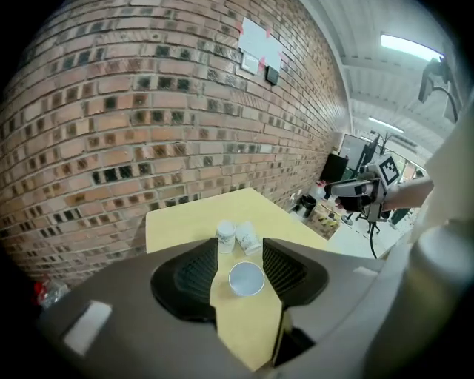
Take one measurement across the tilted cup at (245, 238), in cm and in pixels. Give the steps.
Physical size ~ 6.2 cm
Edges: (237, 242), (256, 234)
Apparent size = sqrt((256 - 237)**2 + (242 - 234)**2) = 21 px
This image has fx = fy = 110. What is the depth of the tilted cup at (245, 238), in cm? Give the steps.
Distance = focal length * physical size / apparent size = 110 * 6.2 / 21 = 32.5 cm
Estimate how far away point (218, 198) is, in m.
0.585
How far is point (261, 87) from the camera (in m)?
0.457
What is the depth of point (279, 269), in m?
0.067
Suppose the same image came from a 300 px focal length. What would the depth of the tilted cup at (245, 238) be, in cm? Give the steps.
Distance = focal length * physical size / apparent size = 300 * 6.2 / 21 = 88.6 cm
